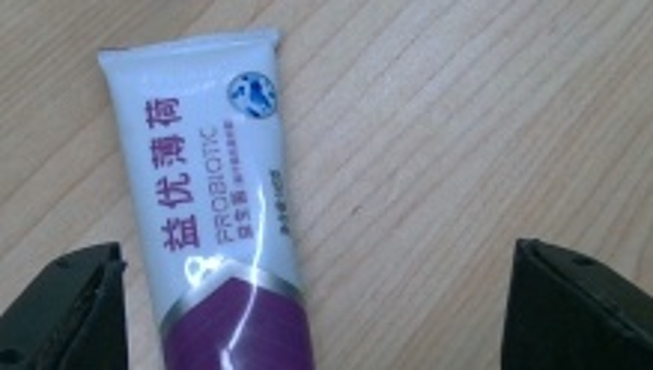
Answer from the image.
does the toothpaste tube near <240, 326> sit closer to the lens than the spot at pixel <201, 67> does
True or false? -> True.
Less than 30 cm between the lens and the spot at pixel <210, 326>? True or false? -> True.
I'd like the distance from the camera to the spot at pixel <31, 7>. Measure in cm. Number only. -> 17.2
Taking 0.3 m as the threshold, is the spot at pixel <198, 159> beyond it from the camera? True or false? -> False.
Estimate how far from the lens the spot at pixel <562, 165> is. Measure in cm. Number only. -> 16.9
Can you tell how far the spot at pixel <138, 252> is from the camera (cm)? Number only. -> 15.6
